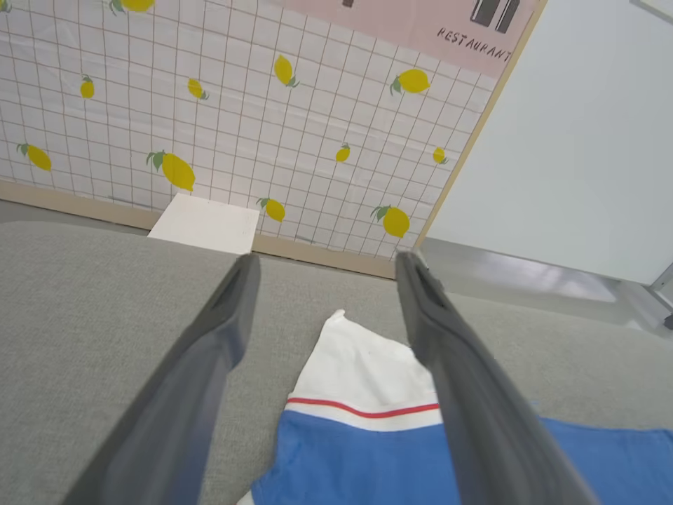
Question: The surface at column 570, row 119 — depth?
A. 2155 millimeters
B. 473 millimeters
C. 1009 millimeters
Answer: C

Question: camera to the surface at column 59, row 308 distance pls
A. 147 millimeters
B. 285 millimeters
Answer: B

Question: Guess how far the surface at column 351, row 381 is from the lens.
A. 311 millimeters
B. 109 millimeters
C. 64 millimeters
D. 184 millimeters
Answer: A

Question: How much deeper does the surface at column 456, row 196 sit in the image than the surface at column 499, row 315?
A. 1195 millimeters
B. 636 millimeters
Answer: B

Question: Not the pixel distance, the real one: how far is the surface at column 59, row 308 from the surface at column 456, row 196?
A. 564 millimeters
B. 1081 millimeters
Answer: B

